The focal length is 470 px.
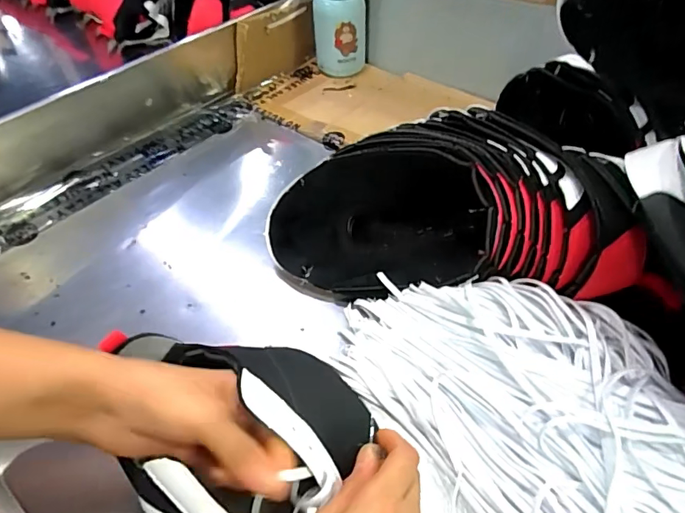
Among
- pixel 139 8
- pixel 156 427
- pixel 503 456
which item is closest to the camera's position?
pixel 156 427

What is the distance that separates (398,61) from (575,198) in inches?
21.26

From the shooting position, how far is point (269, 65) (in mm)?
796

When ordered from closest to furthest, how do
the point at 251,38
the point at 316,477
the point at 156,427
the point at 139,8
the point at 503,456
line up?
the point at 156,427
the point at 316,477
the point at 503,456
the point at 251,38
the point at 139,8

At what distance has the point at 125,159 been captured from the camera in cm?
64.8

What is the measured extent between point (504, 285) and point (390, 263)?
0.118m

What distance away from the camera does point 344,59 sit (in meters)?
0.769

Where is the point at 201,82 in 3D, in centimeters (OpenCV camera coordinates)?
(-21.9, -27.1, 73.3)

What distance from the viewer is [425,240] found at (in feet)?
1.601

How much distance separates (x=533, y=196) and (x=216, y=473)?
31.9 centimetres

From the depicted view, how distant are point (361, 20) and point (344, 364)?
0.559 meters

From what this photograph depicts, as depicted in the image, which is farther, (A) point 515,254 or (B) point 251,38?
(B) point 251,38

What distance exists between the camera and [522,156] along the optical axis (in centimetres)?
40.1

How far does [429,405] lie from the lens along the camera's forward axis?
0.375 m

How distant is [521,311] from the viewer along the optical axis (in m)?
0.399

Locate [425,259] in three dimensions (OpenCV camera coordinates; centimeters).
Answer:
(8.5, 0.3, 47.0)

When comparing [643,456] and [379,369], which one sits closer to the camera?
[643,456]

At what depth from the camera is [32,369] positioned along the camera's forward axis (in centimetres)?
27.6

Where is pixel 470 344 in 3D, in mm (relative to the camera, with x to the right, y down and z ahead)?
(110, 75, 394)

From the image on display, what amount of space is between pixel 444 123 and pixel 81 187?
45.9cm

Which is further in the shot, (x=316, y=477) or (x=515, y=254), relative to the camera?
(x=515, y=254)

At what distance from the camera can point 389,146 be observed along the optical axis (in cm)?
46.4
